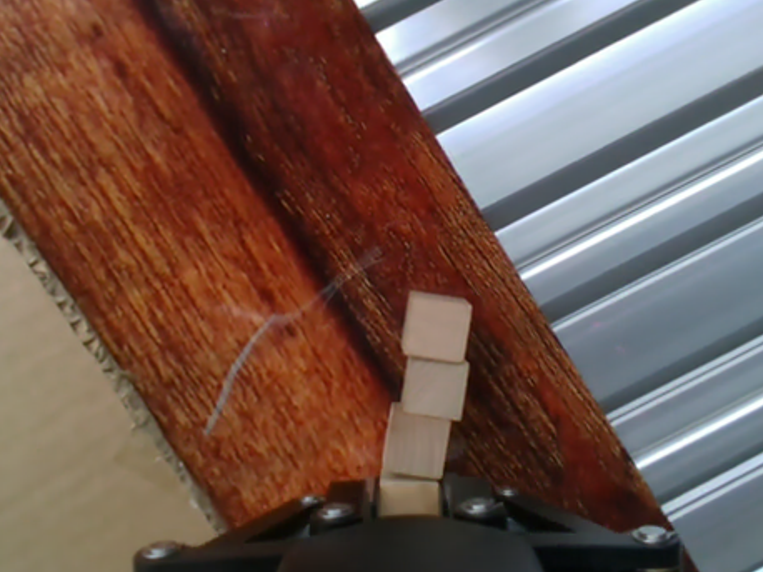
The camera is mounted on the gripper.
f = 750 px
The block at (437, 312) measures 0.020 metres across.
